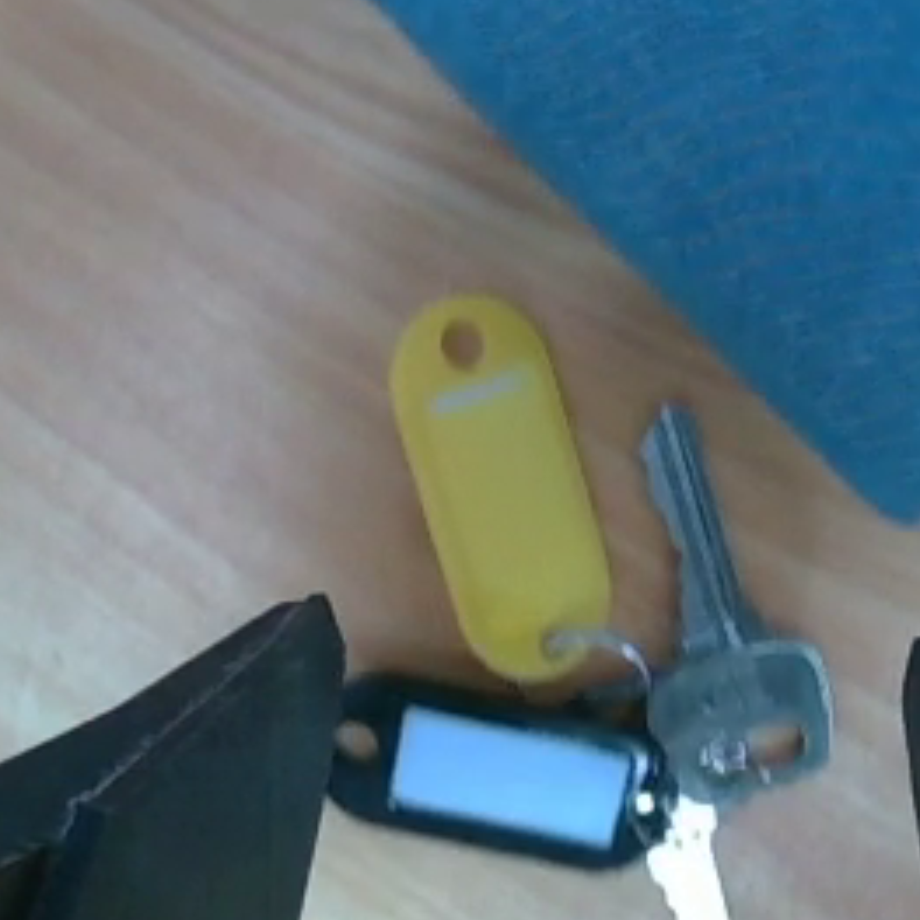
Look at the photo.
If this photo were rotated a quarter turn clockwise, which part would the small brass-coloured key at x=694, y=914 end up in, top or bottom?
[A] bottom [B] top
A
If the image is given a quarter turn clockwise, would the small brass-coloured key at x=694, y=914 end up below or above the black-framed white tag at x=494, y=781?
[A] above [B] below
B
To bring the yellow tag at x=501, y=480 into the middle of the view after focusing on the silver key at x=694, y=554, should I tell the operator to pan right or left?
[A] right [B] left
B
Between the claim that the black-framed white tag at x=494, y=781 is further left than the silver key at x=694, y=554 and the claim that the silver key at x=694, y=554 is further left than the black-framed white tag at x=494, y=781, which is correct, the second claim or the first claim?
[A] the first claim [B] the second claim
A
